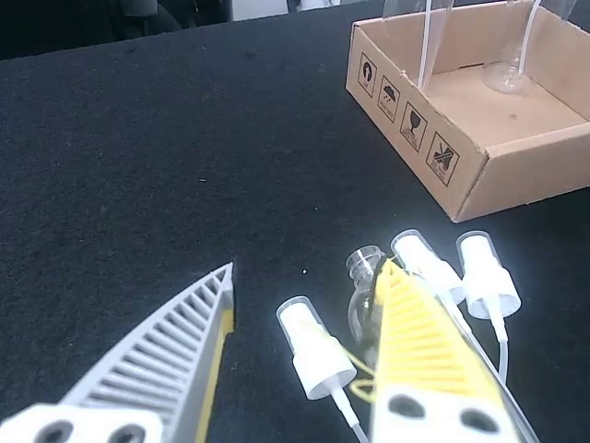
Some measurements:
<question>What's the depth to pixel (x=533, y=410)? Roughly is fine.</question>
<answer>Approx. 7 inches.</answer>
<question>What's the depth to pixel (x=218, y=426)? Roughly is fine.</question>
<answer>Approx. 7 inches.</answer>
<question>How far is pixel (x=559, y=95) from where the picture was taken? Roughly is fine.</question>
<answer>Approx. 13 inches.</answer>
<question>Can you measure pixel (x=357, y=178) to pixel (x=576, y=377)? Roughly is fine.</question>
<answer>Approx. 6 inches.</answer>
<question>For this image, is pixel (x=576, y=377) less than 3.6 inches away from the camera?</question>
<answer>Nope.</answer>
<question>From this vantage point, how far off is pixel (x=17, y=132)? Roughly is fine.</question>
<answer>Approx. 12 inches.</answer>
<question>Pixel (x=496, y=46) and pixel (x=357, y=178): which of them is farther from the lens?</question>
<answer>Pixel (x=496, y=46).</answer>
